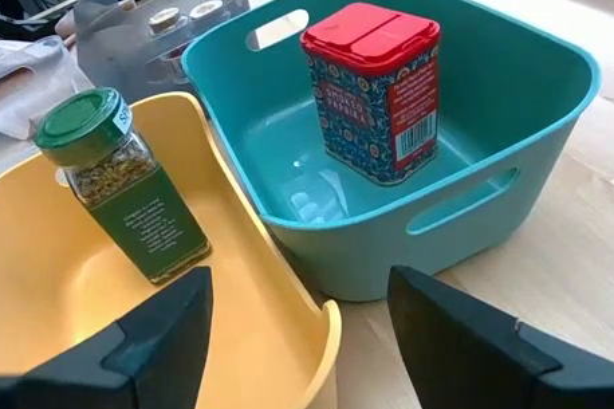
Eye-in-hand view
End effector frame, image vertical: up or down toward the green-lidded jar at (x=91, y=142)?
up

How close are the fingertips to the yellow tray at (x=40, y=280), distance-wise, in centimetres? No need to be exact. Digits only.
22

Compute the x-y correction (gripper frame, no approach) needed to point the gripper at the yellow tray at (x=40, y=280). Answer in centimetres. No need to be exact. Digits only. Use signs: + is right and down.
(-15, 8)

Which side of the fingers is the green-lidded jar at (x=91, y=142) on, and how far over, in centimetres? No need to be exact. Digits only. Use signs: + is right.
-9

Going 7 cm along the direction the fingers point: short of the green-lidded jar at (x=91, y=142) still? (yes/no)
yes

